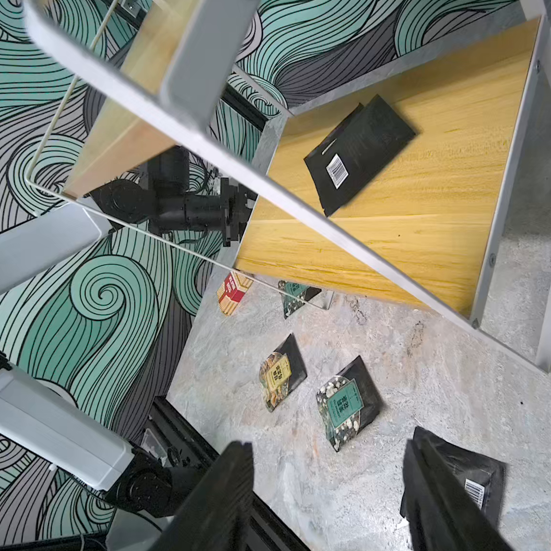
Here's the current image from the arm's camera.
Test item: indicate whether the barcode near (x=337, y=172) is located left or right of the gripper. Right for the barcode near (x=337, y=172).
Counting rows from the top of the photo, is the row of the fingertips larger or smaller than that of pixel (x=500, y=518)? The row number is smaller for the fingertips.
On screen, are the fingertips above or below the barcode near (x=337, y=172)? The fingertips appear below the barcode near (x=337, y=172) in the picture.
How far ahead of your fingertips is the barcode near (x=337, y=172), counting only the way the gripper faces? Around 23.3 centimeters to go.
